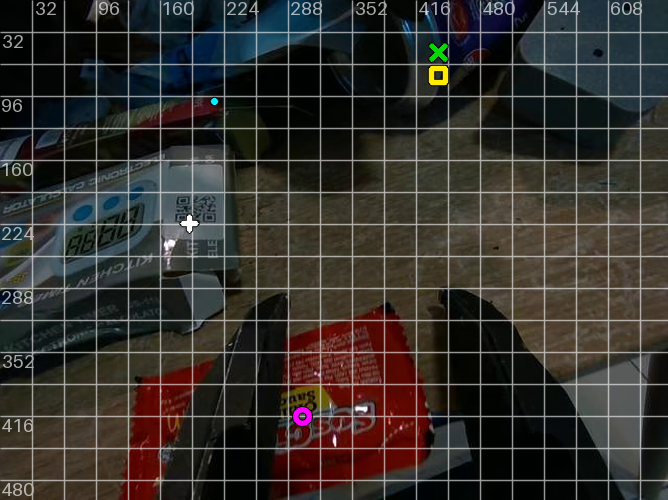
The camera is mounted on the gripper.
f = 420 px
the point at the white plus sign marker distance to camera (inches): 5.5
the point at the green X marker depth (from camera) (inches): 5.8
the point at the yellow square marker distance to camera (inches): 6.1
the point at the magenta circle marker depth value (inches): 4.1
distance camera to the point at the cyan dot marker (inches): 6.9
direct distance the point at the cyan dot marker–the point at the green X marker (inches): 3.5
